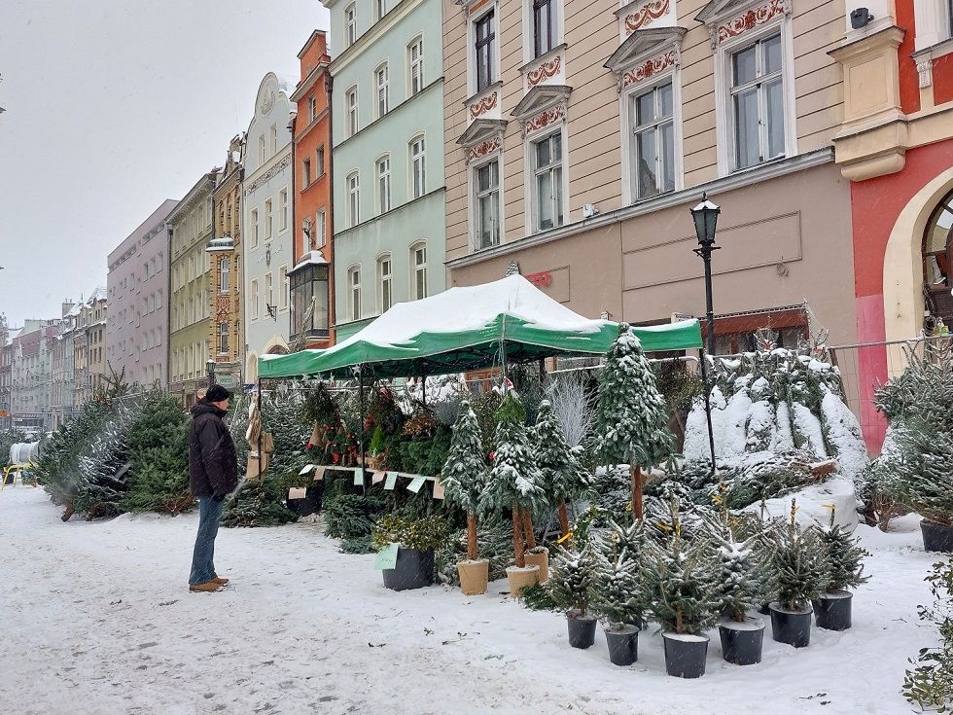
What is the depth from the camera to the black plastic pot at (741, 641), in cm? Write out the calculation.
Edge pixels: (747, 618), (747, 665)
True span across the line of sight ≈ 27.3 cm
Apparent span = 665 - 618 = 47 px
Focal length ≈ 850 px
Depth = focal length × true span / apparent span = 850 × 27.3 / 47 = 493.7 cm
